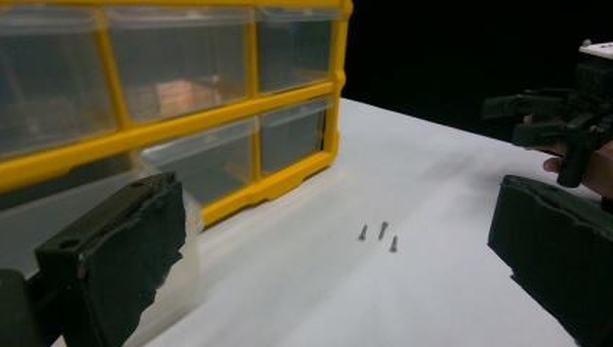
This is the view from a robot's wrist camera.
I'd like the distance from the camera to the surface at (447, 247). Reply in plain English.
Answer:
Depth: 30.9 centimetres.
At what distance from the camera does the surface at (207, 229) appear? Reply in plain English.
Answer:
Its depth is about 31.3 centimetres.
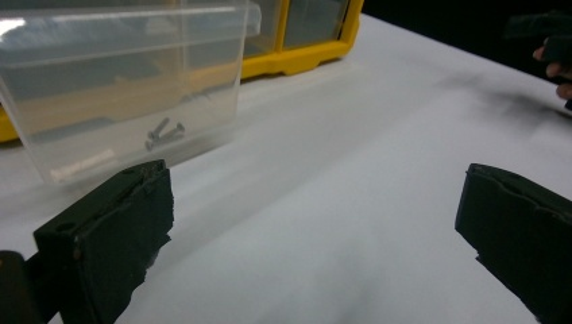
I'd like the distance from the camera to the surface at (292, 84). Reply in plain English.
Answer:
Depth: 31.8 centimetres.
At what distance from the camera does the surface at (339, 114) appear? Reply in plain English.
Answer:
Its depth is about 28.9 centimetres.
